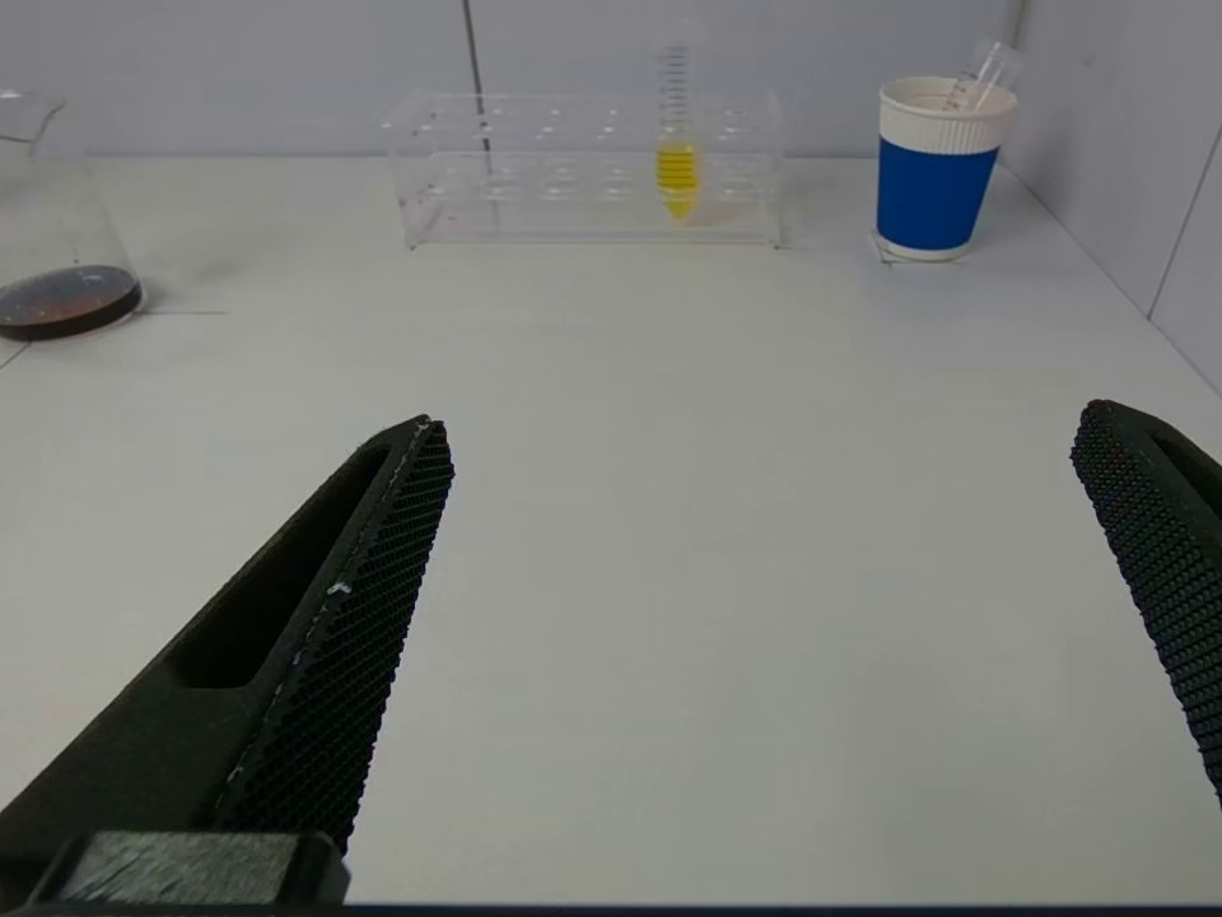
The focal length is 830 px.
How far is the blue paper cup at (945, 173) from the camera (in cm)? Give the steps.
Real span ≈ 10.9 cm
Edges: (942, 259), (949, 77)
Apparent span = √((949 − 942)² + (259 − 77)²) = 182 px
Distance = focal length × real span / apparent span = 830 × 10.9 / 182 = 49.7 cm
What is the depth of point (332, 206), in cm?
56.9
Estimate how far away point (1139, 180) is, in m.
0.46
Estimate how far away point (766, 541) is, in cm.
31.4
